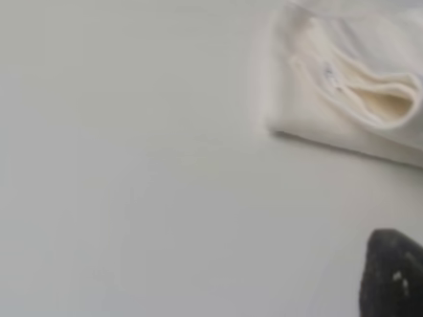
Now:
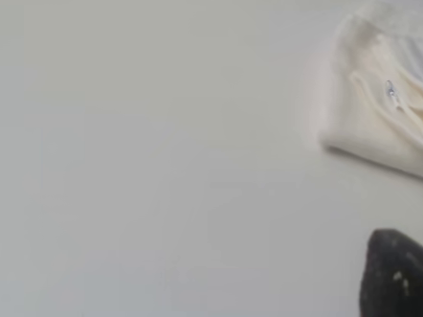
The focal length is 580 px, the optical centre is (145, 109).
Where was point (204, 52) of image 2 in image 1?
[145, 49]
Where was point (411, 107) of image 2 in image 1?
[349, 87]
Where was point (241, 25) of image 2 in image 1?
[179, 19]
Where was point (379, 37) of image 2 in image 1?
[312, 21]
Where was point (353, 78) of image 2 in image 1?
[292, 62]
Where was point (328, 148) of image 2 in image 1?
[275, 134]
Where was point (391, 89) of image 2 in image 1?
[329, 70]
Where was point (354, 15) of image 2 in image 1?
[287, 1]
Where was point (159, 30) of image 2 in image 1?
[97, 31]
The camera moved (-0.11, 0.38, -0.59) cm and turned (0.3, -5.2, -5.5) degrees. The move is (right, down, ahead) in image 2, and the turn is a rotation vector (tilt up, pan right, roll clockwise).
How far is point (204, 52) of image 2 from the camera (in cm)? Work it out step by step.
Match in image 1: (145, 49)
Lens distortion: small
Corrected for the turn = (145, 49) rotated by (-0.3, 5.2, 5.5) degrees = (203, 55)
Disparity in y = 55 - 52 = 3 px, too small to triangulate
Depth ≈ 53.1 cm
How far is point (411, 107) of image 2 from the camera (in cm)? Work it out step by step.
Match in image 1: (349, 87)
Lens distortion: small
Corrected for the turn = (349, 87) rotated by (-0.3, 5.2, 5.5) degrees = (411, 112)
Disparity in y = 112 - 107 = 5 px, too small to triangulate
Depth ≈ 44.5 cm
